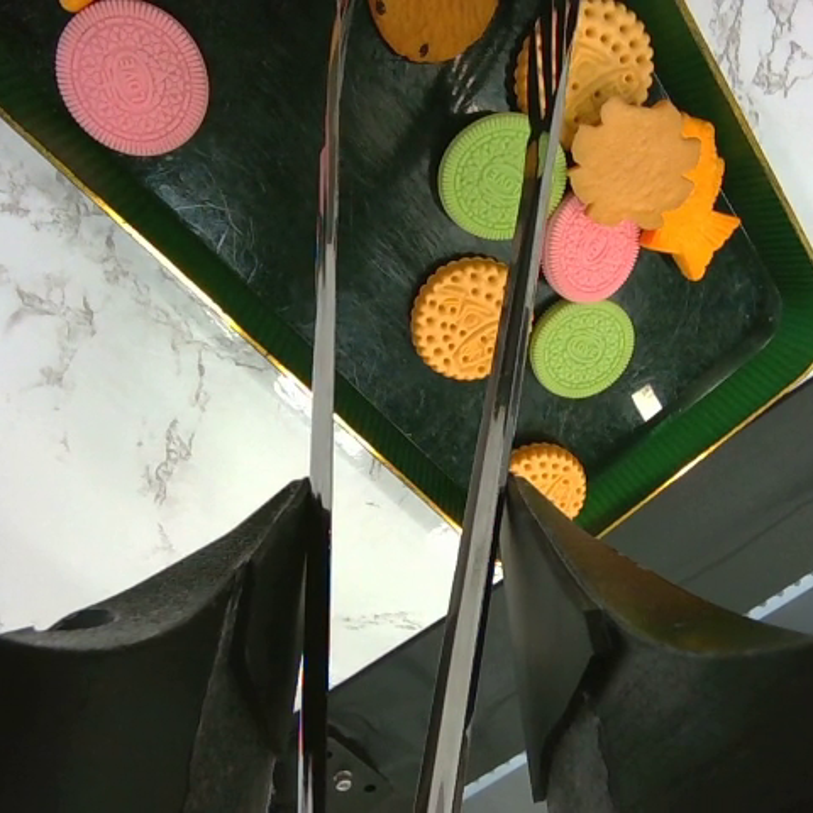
The gripper lines up with the tray at (224,207) by moving to the left.
the on-screen vertical direction for getting the tray at (224,207) to the pink cookie at (129,66) is up
To line up with the gripper, the pink cookie at (129,66) should be shifted sideways, as seen in the image, to the right.
